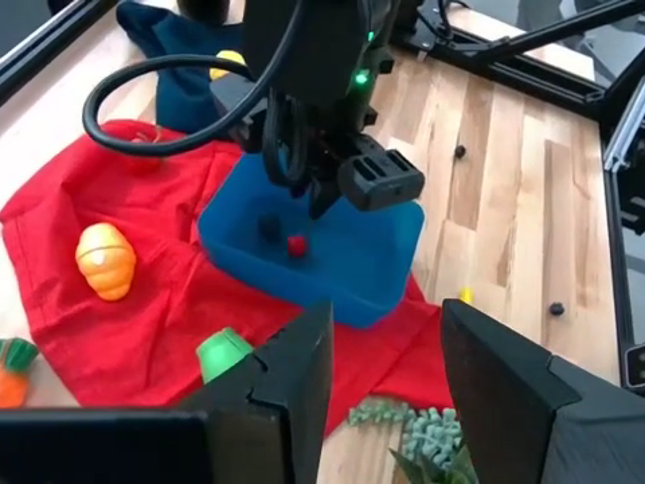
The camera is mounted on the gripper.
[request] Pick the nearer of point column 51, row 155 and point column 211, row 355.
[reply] That's point column 211, row 355.
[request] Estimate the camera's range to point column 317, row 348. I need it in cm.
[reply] Roughly 7.9 cm.
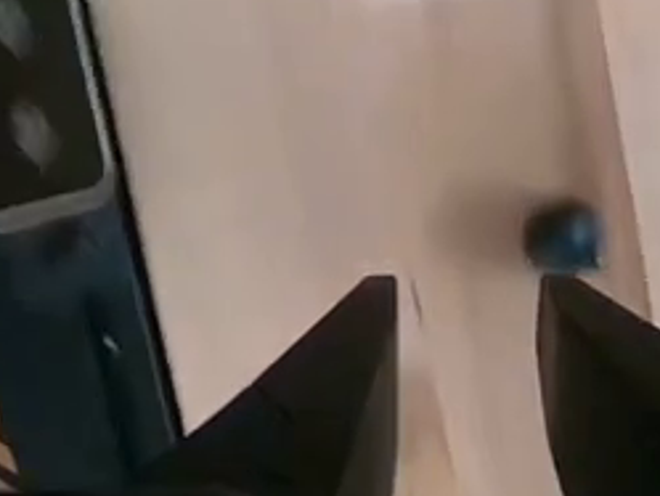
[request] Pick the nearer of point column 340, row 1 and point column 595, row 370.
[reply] That's point column 595, row 370.
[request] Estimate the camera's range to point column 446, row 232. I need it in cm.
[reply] Roughly 15.9 cm.
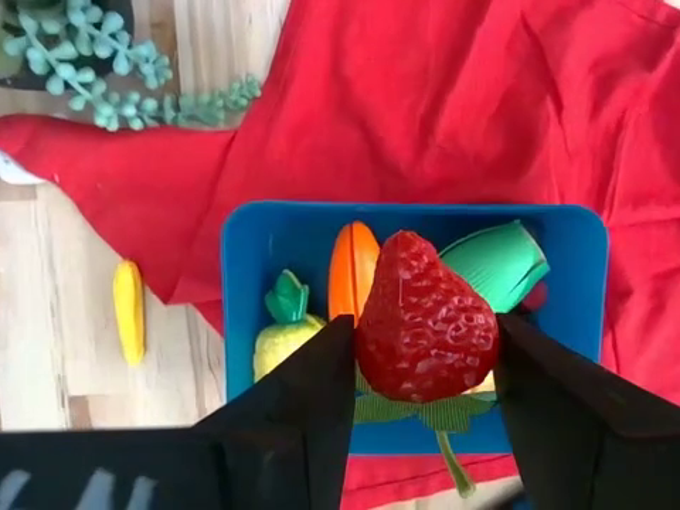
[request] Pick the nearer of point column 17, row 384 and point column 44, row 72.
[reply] That's point column 44, row 72.
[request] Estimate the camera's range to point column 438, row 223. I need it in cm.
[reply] Roughly 26.8 cm.
